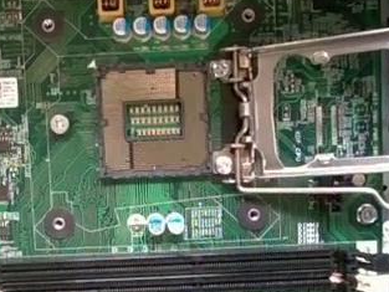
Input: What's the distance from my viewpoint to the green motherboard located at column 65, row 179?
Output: ~189mm
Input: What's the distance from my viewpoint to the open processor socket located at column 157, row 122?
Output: ~186mm
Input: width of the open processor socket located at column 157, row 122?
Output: ~40mm
